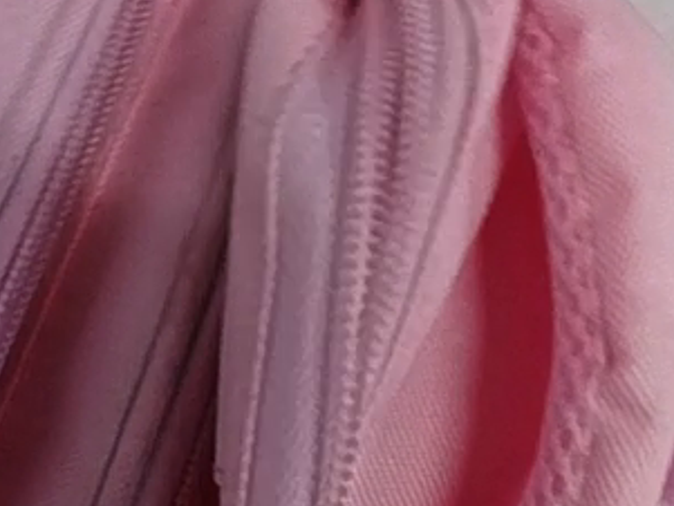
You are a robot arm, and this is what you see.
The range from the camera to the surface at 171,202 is 117 millimeters.
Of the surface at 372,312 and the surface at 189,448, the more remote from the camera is the surface at 189,448.
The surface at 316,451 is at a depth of 74 millimeters.
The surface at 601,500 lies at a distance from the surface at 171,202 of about 76 millimeters.
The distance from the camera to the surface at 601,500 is 85 millimeters.
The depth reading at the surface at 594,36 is 96 millimeters.
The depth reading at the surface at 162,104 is 123 millimeters.
